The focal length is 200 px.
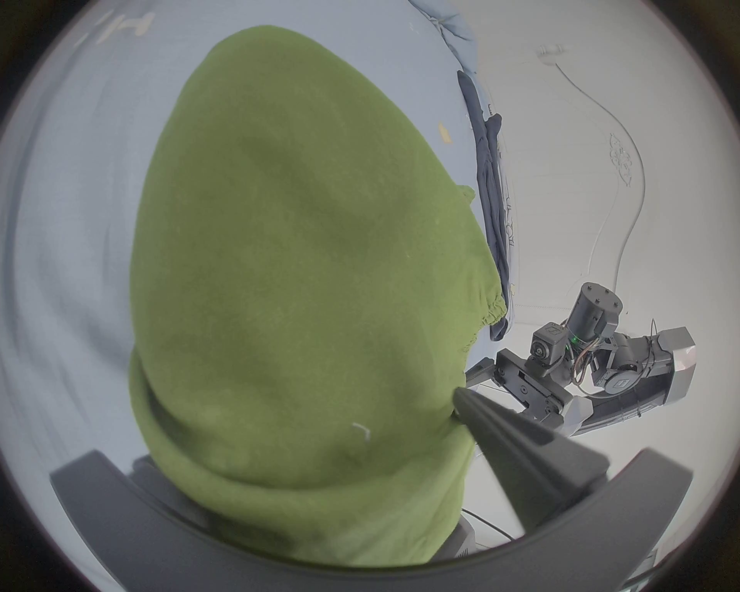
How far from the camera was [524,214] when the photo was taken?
0.646 m

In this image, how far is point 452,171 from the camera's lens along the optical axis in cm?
22.6

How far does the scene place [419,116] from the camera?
0.163m

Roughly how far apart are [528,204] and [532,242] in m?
0.160

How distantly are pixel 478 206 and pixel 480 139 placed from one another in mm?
192

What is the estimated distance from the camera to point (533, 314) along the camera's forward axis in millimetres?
664

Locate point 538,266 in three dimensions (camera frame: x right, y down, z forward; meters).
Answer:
(0.664, -0.116, 0.634)

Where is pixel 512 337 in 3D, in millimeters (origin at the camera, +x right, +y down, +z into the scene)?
(600, 175, 720)

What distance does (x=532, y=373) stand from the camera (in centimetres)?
16.3

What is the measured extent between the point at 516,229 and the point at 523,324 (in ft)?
1.280

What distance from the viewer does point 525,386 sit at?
16.5cm

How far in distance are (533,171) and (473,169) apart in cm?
61.1

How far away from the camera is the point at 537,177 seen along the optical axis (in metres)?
0.579

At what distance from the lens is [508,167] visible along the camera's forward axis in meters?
0.653

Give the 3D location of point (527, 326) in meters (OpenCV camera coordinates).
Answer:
(0.648, 0.125, 0.681)

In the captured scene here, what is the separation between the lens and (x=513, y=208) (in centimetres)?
67.4

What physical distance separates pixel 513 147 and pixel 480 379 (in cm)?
97.9
